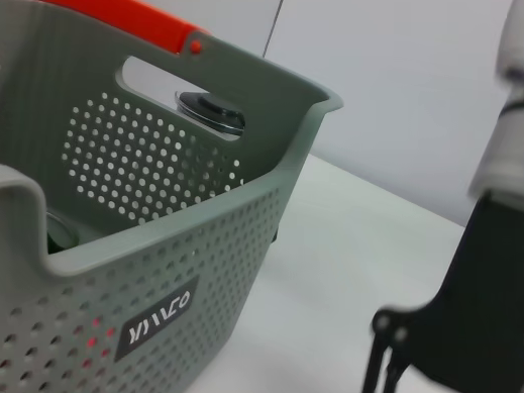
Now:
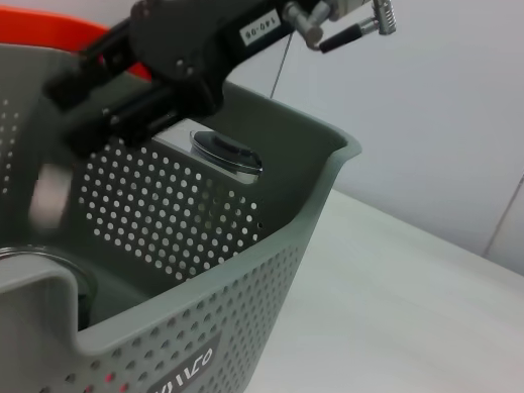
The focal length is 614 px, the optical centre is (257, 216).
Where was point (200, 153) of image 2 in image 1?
[185, 112]
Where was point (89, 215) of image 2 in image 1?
[72, 172]
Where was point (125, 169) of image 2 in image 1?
[108, 125]
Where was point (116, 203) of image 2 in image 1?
[99, 160]
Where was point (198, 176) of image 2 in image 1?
[181, 133]
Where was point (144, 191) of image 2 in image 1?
[128, 148]
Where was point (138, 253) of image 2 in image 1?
[122, 210]
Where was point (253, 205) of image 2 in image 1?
[236, 162]
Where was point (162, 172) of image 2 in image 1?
[145, 128]
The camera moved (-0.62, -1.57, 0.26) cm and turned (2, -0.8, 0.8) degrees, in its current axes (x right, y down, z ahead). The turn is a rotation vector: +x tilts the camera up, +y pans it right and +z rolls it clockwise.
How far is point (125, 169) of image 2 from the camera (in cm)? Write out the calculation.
Match in image 1: (108, 125)
Lens distortion: small
With the camera's turn undone = (108, 125) rotated by (-2, 0.8, -0.8) degrees = (117, 149)
Shift in y = 149 − 169 = -20 px
Pixels from centre = 149 − 216 = -67 px
Depth = (focal length × move down − pixels from centre × move ahead) ÷ shift = (614 × (-1.57) − (-67) × 0.26) ÷ (-20) = (-963.98 − (-17.42)) ÷ (-20) = -946.56 ÷ (-20) = 47.3 cm
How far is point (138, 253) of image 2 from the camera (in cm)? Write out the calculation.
Match in image 1: (122, 210)
Lens distortion: small
With the camera's turn undone = (122, 210) rotated by (-2, 0.8, -0.8) degrees = (131, 233)
Shift in y = 233 − 253 = -20 px
Pixels from centre = 233 − 216 = 17 px
Depth = (focal length × move down − pixels from centre × move ahead) ÷ shift = (614 × (-1.57) − 17 × 0.26) ÷ (-20) = (-963.98 − 4.42) ÷ (-20) = -968.4 ÷ (-20) = 48.4 cm
